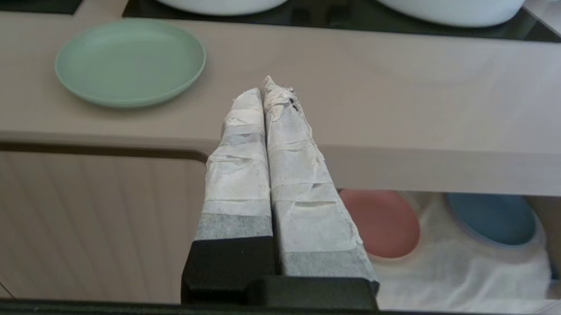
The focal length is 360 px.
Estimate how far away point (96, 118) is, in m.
0.432
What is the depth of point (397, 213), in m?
0.835
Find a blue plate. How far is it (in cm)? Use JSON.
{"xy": [491, 218], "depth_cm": 83.8}
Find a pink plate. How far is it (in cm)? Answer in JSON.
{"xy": [381, 224], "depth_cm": 81.9}
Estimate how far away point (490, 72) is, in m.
0.556
